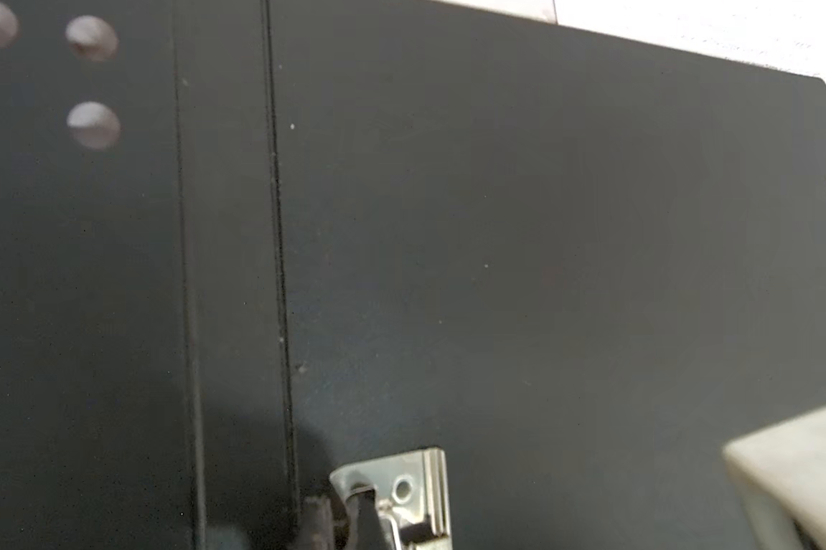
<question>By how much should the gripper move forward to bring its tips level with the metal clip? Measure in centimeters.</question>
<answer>1.3 centimetres</answer>
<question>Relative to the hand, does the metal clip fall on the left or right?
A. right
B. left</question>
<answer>A</answer>
